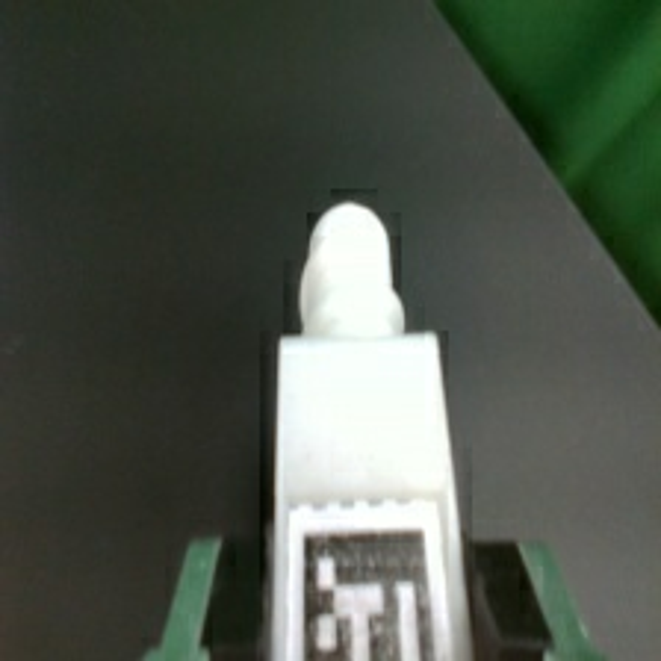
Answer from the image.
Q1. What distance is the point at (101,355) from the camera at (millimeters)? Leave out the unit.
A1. 144

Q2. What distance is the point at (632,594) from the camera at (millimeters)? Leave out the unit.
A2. 123

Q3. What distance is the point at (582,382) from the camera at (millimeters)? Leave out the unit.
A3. 146

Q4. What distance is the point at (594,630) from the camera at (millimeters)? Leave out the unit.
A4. 119

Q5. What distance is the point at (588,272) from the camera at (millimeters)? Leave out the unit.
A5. 161

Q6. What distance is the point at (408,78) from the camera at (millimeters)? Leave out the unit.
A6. 196

